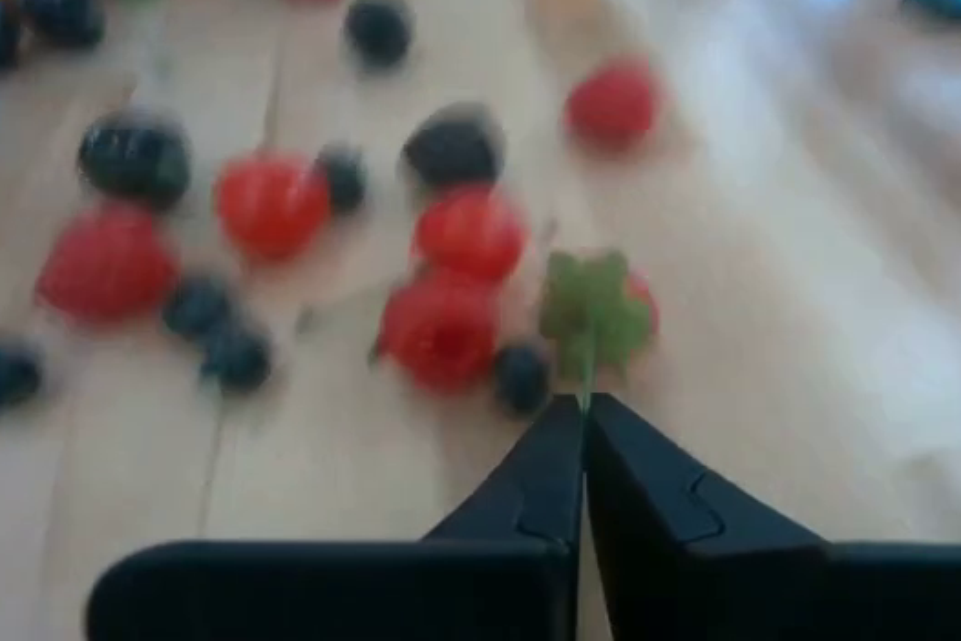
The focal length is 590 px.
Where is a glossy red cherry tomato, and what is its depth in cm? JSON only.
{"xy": [269, 187], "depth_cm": 13.4}
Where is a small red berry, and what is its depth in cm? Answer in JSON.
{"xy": [611, 112], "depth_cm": 16.9}
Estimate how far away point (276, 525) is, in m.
0.10
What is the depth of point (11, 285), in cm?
13.8
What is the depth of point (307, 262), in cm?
14.5
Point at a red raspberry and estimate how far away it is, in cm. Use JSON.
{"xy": [106, 278], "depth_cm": 12.1}
